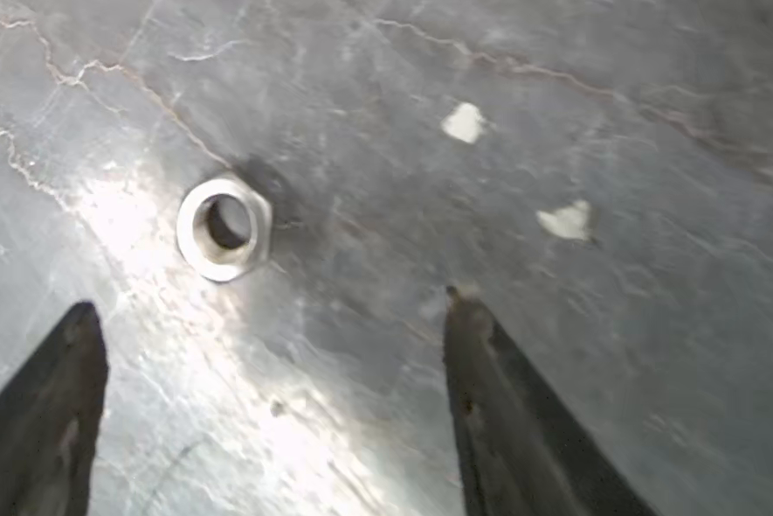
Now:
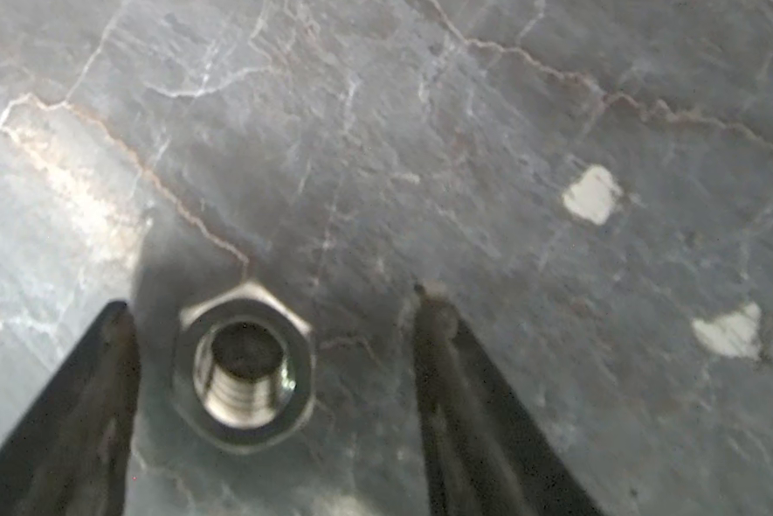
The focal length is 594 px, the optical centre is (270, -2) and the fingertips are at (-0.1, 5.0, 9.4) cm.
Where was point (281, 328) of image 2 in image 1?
[251, 210]
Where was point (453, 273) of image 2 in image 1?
[369, 177]
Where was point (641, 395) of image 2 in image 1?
[502, 265]
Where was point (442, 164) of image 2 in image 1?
[360, 103]
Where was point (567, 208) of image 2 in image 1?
[446, 132]
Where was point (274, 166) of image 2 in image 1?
[250, 105]
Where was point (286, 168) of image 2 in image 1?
[257, 106]
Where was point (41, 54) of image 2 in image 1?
[104, 35]
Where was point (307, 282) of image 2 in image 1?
[271, 183]
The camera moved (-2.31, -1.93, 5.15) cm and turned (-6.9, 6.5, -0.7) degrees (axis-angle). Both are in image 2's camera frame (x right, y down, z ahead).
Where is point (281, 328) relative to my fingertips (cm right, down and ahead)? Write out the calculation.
Same point in image 1: (251, 210)
Lens distortion: small
With the camera's turn undone = (251, 210) rotated by (6.9, -6.5, 0.7) degrees = (183, 133)
Shift in y = 133 − 328 = -195 px
Pixels from centre = 133 − (-2) = 135 px
Depth = (focal length × move down − pixels from centre × move ahead) ÷ shift = (594 × (-1.93) − 135 × 5.15) ÷ (-195) = (-1146.42 − 695.25) ÷ (-195) = -1841.67 ÷ (-195) = 9.4 cm
Right of the camera ≈ 0.2 cm
Down from the camera ≈ 4.9 cm
Offset = (right, down, depth) − fingertips = (0.2, 4.9, 9.4) − (-0.1, 5.0, 9.4) = (0.3, -0.1, 0.0) cm
Between the fingers? yes
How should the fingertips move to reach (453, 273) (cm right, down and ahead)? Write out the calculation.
Same point in image 1: (369, 177)
Lens distortion: small
With the camera's turn undone = (369, 177) rotated by (6.9, -6.5, 0.7) degrees = (297, 100)
Shift in y = 100 − 273 = -173 px
Pixels from centre = 100 − (-2) = 102 px
Depth = (focal length × move down − pixels from centre × move ahead) ÷ shift = (594 × (-1.93) − 102 × 5.15) ÷ (-173) = (-1146.42 − 525.3) ÷ (-173) = -1671.72 ÷ (-173) = 9.7 cm
Right of the camera ≈ 3.0 cm
Down from the camera ≈ 4.2 cm
Offset = (right, down, depth) − fingertips = (3.0, 4.2, 9.7) − (-0.1, 5.0, 9.4) = (3.1, -0.8, 0.3) cm
Between the fingers? maybe
